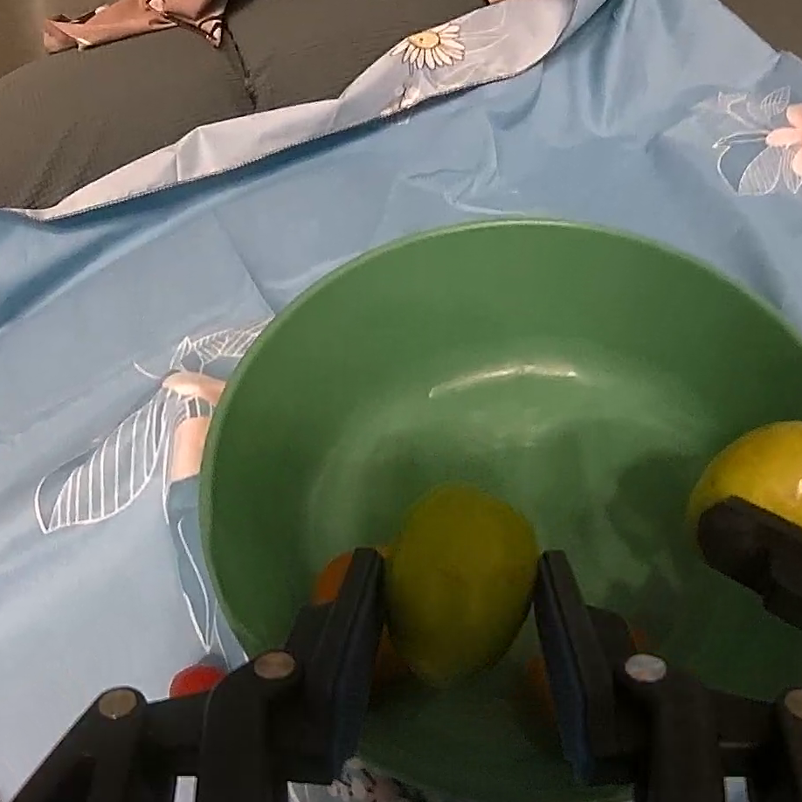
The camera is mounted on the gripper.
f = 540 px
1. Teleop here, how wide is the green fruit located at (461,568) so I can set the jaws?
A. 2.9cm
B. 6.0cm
A. 2.9cm
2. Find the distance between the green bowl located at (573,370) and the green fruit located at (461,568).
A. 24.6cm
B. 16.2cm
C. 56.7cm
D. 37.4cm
B. 16.2cm
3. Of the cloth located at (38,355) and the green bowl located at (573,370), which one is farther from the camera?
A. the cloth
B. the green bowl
A. the cloth
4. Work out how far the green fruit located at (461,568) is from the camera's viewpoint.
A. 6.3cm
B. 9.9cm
B. 9.9cm
